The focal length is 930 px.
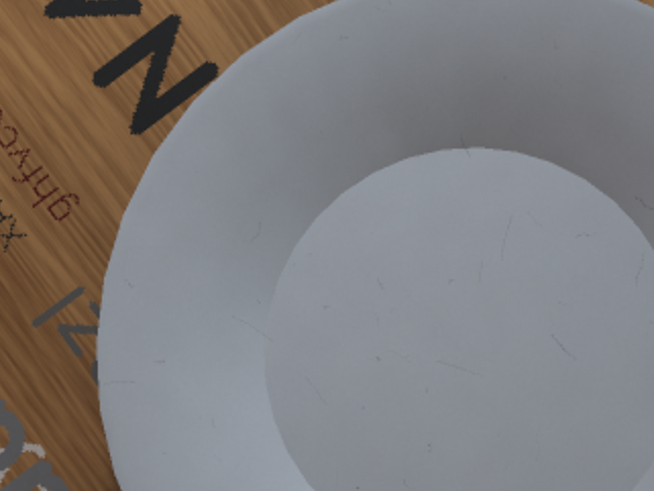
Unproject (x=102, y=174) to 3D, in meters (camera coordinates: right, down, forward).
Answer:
(-0.060, -0.019, 0.247)

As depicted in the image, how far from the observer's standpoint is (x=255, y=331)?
0.239 meters

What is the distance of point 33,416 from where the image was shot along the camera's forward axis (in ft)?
0.796

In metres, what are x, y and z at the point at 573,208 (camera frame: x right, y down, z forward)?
(0.063, -0.009, 0.242)

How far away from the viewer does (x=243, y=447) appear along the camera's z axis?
0.234 metres

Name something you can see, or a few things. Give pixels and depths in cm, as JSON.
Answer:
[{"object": "plate", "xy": [485, 355], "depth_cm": 23.9}]

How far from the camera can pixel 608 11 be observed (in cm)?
23.3

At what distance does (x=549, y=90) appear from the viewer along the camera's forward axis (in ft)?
0.780

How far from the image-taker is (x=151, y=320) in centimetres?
23.0

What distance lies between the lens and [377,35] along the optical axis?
0.235m

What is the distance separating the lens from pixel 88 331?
0.801 feet
